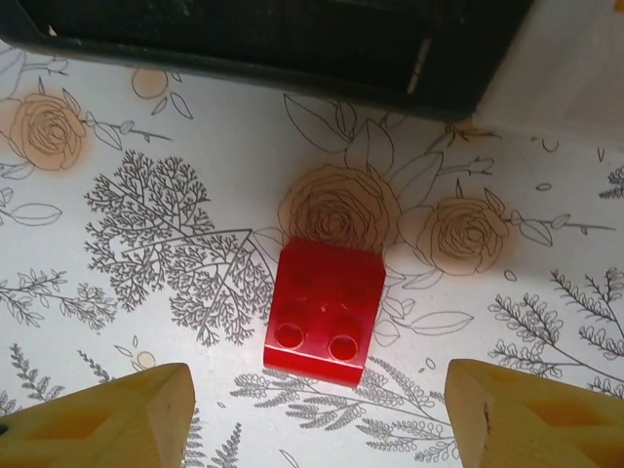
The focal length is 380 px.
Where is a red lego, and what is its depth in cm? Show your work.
Location: (325, 311)
Opposite edges: (272, 302), (375, 322)
Span in pixels = sqrt((375 - 272)^2 + (322 - 302)^2) = 105 px
Real span: about 3.1 cm
Depth = focal length * real span / span in pixels = 380 * 3.1 / 105 = 11.2 cm
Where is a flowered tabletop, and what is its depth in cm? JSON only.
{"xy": [146, 243], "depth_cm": 13.6}
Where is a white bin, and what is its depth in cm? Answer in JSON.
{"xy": [575, 68], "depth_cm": 7.1}
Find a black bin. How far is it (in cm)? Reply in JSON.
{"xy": [244, 39], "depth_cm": 8.3}
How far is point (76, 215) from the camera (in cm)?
13.8
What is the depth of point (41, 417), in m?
0.066
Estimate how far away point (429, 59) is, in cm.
7.6
